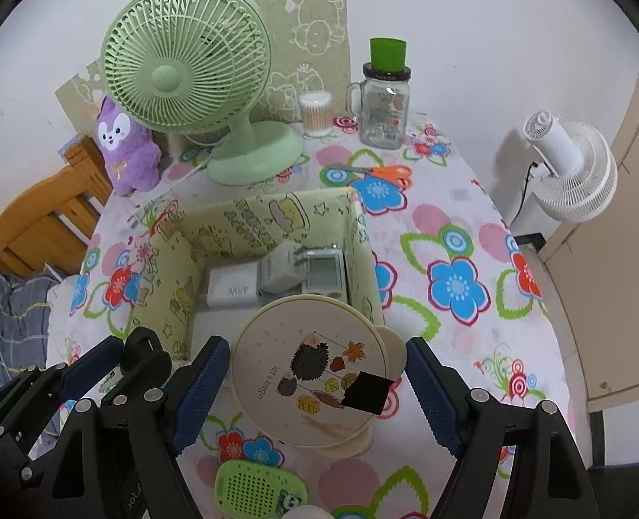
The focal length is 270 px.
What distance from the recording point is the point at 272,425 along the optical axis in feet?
0.343

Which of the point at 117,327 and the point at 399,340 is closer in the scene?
the point at 399,340

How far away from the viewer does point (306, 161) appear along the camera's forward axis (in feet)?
1.357

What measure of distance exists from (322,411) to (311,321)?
0.137 feet

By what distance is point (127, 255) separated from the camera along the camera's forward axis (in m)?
0.351

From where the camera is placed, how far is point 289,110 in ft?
1.562

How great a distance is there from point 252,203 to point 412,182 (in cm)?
24.8

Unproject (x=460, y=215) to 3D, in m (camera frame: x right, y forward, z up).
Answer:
(0.196, 0.331, 0.063)

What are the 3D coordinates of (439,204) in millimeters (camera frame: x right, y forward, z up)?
(169, 344, 79)

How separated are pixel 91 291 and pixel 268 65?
0.426 metres

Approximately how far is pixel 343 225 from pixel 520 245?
133.7 cm

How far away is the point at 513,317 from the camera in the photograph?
0.248 meters

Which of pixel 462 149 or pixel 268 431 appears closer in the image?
pixel 268 431

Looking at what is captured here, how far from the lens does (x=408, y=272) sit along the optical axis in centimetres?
29.2

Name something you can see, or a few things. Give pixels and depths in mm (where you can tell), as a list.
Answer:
- green perforated case (259, 489): 175 mm
- white fan (570, 165)

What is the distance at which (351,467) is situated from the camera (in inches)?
7.49

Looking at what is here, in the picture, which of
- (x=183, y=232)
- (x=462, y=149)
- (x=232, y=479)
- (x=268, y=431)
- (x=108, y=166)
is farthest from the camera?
(x=462, y=149)

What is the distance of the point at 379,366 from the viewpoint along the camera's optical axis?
108mm
